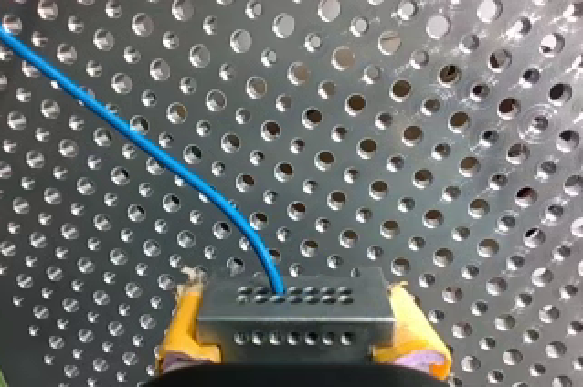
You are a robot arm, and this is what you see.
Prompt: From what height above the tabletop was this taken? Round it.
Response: It's 0.25 m up.

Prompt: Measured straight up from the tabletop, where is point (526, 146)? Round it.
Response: Its height is 0.00 m.

